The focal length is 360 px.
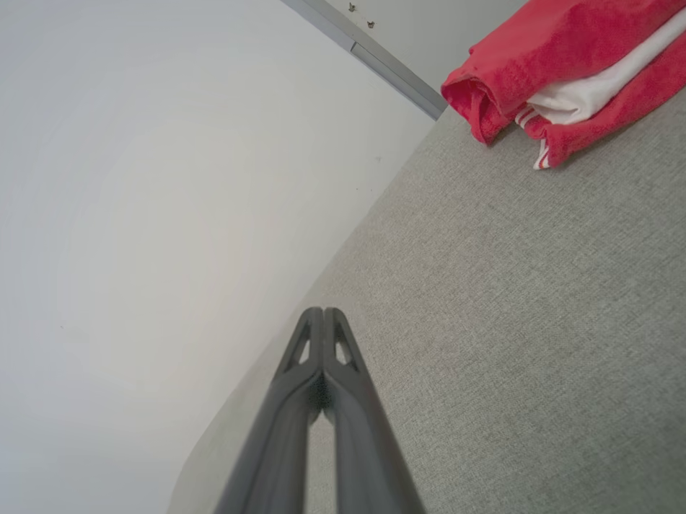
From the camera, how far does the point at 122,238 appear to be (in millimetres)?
527

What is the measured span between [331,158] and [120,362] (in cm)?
50.5

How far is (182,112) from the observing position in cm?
49.2

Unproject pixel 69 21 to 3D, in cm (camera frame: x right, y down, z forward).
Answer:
(-33.8, -29.3, 40.4)

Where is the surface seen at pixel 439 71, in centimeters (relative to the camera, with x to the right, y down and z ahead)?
(16.0, -30.8, 59.4)

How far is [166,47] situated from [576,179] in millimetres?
506

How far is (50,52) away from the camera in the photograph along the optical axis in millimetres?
409

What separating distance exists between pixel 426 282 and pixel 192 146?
1.377 ft

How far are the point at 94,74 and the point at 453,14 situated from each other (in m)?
0.544

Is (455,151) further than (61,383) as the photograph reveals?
No

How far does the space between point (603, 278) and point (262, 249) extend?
0.502 m

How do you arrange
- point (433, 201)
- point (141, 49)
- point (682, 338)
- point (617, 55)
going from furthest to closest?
point (141, 49) > point (433, 201) > point (617, 55) > point (682, 338)

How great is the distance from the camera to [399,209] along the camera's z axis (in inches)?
13.55

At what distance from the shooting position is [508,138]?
0.261 meters

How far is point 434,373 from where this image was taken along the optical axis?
218 mm

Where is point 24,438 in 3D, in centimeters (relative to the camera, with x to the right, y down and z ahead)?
(-58.1, 33.4, 59.4)

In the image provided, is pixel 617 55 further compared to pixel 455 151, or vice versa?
pixel 455 151

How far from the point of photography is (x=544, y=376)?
16.7cm

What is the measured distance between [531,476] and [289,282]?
0.510m

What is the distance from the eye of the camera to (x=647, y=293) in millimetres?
147

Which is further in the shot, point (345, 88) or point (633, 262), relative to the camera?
point (345, 88)

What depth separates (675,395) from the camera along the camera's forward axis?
0.416 ft

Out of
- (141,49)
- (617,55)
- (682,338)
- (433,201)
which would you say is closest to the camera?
(682,338)
